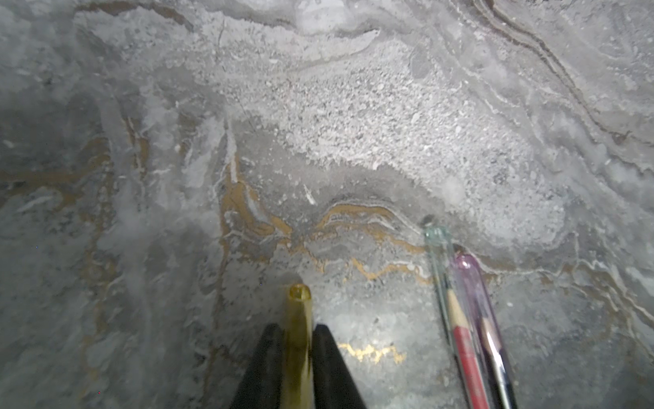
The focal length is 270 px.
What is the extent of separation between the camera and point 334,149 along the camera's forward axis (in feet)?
0.342

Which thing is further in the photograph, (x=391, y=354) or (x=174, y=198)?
(x=391, y=354)

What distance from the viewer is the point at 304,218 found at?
9.9 centimetres

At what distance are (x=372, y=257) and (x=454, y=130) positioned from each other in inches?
2.49

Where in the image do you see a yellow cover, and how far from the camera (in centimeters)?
(298, 302), 9.6 centimeters

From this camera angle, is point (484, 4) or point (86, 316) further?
point (484, 4)

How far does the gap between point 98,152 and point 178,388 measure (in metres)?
0.075

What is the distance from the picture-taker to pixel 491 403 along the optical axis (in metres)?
0.116

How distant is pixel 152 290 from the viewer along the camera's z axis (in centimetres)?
8.2

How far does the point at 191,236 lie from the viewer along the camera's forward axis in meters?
0.087

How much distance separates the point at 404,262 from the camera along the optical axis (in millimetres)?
110

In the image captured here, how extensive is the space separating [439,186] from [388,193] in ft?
0.078

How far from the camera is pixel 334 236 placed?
0.102 metres

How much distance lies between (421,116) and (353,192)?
0.044 meters

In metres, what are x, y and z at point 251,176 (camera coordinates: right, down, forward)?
(-0.028, -0.010, 0.094)

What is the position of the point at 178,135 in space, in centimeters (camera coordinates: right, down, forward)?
(-5.1, -2.2, 8.7)

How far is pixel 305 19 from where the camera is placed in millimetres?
103

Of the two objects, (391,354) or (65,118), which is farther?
(391,354)
